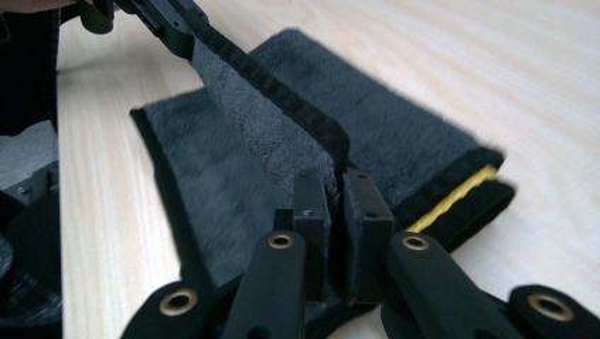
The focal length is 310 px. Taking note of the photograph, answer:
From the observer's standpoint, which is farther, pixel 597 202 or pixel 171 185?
pixel 171 185

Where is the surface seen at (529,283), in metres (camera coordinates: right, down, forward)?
(0.099, 0.049, 0.131)

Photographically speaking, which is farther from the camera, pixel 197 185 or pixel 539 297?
pixel 197 185

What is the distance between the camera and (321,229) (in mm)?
73

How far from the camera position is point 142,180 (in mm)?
207

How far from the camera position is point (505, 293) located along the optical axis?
126mm

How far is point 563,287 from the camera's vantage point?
0.127m

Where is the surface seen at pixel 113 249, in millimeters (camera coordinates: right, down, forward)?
(-108, 47, 177)

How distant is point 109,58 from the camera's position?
32.2 cm

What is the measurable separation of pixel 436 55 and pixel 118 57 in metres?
0.309

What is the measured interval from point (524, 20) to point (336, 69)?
155 millimetres

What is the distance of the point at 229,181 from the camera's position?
0.183 m

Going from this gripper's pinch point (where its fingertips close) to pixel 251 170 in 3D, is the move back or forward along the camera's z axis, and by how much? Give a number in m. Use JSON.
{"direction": "forward", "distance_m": 0.069}

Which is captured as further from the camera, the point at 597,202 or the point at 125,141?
the point at 125,141

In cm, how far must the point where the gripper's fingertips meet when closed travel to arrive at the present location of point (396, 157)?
5.5

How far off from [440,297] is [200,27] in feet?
0.614

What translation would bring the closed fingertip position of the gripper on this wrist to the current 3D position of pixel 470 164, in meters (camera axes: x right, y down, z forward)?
(0.057, -0.008, 0.006)

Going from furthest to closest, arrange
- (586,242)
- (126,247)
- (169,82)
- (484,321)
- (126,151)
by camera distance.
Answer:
(169,82) → (126,151) → (126,247) → (586,242) → (484,321)

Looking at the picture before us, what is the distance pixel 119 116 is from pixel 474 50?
28.5 centimetres

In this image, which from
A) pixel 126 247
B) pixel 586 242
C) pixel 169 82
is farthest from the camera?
pixel 169 82

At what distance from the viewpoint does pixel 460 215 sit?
0.104 m

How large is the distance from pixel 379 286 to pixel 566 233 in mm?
122

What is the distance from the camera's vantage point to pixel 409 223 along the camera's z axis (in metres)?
0.101

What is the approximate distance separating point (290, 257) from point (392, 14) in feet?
0.906

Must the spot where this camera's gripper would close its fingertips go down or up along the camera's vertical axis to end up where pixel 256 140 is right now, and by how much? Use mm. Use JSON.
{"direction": "up", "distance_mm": 20}

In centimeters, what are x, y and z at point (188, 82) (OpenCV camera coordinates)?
(-9.6, -7.6, 26.7)

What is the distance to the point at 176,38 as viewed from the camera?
185mm
